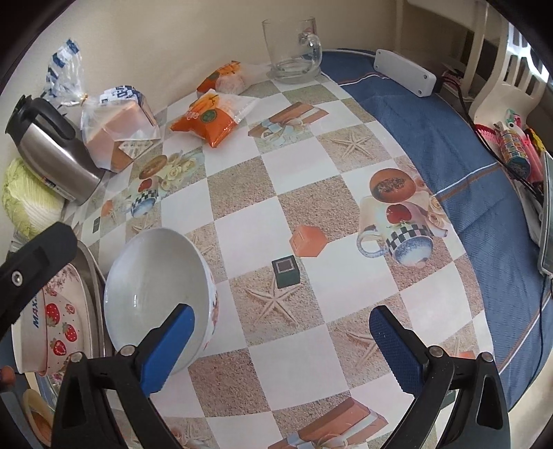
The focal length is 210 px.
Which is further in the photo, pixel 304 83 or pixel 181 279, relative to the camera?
pixel 304 83

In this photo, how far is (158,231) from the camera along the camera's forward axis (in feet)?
0.480

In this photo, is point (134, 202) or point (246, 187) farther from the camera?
point (134, 202)

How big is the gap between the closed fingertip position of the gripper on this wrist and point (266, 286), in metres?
0.045

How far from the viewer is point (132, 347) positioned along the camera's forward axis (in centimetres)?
6.4

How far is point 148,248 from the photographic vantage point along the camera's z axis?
0.507ft

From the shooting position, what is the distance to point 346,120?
221 millimetres

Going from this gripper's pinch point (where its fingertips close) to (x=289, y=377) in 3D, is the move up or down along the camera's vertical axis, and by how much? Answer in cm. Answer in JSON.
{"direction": "down", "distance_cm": 7.0}

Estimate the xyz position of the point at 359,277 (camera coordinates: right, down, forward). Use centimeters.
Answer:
(6.4, 2.7, 16.2)

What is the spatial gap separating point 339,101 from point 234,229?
22.5 cm

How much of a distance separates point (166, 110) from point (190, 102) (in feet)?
0.207

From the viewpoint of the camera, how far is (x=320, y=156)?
0.207 m

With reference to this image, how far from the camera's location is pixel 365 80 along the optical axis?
247 mm

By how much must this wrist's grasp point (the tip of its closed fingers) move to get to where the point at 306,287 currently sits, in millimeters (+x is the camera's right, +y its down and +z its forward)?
(20, -2, 38)

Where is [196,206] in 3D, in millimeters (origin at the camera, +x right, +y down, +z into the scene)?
(-90, -40, 214)

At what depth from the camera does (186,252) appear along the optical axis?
14.6 cm

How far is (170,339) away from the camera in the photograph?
0.078 m

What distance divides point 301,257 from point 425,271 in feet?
0.364

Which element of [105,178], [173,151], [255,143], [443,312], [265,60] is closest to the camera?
[443,312]

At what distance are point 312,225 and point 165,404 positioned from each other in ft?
0.765

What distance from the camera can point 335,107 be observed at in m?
0.232

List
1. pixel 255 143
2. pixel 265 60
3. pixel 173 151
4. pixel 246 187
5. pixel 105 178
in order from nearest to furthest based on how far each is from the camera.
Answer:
pixel 246 187, pixel 255 143, pixel 173 151, pixel 105 178, pixel 265 60

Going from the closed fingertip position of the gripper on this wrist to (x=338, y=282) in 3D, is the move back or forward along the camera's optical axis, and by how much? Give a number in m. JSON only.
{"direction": "forward", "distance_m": 0.035}

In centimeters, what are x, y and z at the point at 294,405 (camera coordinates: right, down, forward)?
(1.2, 13.1, 13.5)

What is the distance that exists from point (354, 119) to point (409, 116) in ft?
0.276

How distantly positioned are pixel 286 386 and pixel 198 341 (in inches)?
3.20
